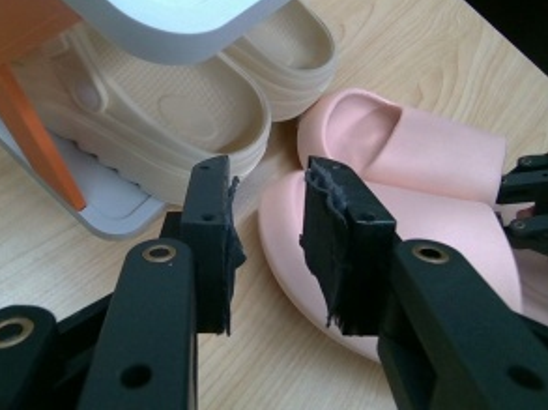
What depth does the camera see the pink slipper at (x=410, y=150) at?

27.3 cm.

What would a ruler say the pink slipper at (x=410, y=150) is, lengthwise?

13.6 cm.

